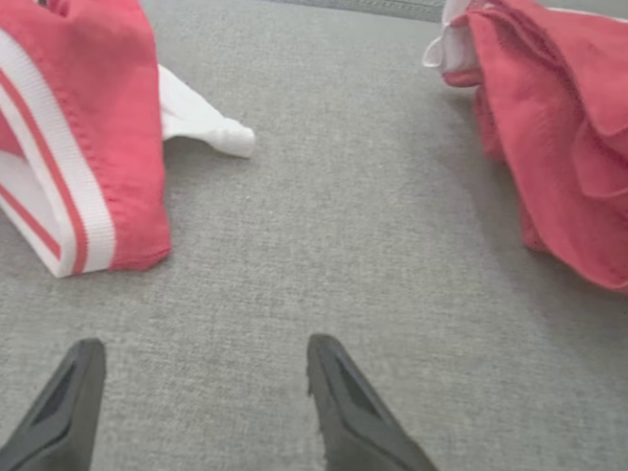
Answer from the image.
- depth of the spot at (185,83): 0.249 meters
- the spot at (561,289) depth: 0.193 meters
- camera range to the spot at (101,210): 0.147 meters
- camera depth of the spot at (572,80): 0.176 meters
- the spot at (251,364) distance from lens: 0.145 meters
- camera-to-spot at (367,271) distance: 0.180 meters
